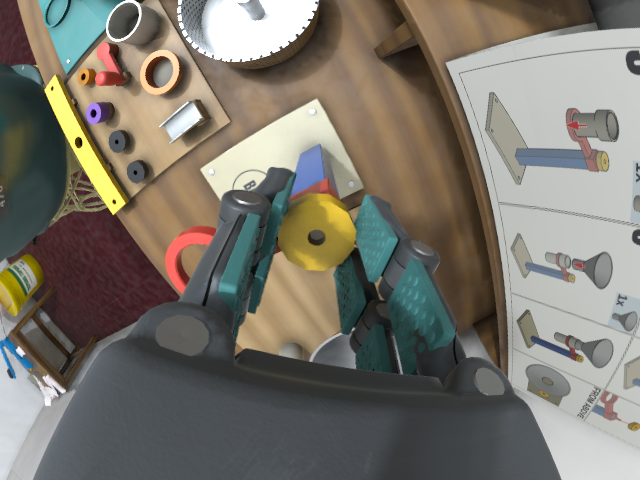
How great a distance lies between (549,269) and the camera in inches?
6.78

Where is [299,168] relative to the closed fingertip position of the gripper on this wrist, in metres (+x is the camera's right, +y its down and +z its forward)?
(-0.016, -0.063, 0.107)

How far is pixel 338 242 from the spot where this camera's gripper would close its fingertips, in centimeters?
1.3

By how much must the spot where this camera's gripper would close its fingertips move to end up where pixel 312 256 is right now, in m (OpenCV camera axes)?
(-0.002, 0.006, 0.010)

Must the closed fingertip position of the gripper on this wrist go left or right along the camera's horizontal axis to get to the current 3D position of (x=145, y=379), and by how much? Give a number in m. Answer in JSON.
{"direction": "left", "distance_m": 0.019}

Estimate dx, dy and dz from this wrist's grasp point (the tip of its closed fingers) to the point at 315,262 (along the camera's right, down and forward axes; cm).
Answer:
(-0.1, 0.9, 1.2)

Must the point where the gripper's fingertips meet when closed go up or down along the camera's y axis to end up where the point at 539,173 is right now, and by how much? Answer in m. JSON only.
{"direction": "up", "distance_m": 0.045}

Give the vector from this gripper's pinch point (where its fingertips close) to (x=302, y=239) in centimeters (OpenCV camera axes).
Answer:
(-0.7, -0.2, 0.6)

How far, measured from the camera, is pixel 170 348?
0.109ft

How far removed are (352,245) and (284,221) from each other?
0.114 feet

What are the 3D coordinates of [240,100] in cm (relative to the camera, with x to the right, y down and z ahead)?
(-9.2, -16.2, 29.4)

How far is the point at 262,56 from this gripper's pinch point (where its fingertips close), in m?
0.202

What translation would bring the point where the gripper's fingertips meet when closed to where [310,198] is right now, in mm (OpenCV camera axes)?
(-3, -21, -1)

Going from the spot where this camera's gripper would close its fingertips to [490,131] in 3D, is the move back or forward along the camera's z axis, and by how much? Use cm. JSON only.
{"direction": "forward", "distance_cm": 2.6}

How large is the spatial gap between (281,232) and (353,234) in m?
0.034

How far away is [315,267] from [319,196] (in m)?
0.036

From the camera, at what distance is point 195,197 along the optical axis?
0.347m

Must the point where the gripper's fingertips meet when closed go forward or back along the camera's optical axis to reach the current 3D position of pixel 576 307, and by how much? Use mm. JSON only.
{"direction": "forward", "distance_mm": 32}

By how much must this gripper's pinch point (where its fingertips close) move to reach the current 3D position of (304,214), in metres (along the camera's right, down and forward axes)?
(-0.005, -0.014, 0.000)

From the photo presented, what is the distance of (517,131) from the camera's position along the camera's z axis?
0.137 m
